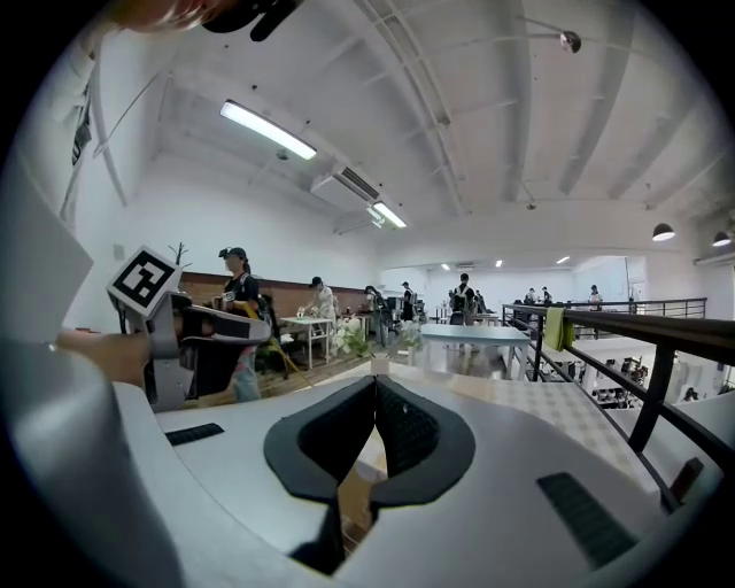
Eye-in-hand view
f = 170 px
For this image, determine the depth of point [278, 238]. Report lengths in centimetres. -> Estimated at 204.5 centimetres.
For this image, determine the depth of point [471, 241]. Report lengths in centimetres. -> Estimated at 285.8 centimetres.
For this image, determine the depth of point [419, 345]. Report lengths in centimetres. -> Estimated at 51.3 centimetres.
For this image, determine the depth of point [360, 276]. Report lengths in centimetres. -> Estimated at 345.2 centimetres.
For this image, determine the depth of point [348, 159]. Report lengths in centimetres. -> Estimated at 172.0 centimetres.
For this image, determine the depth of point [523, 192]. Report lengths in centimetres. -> Estimated at 206.6 centimetres.
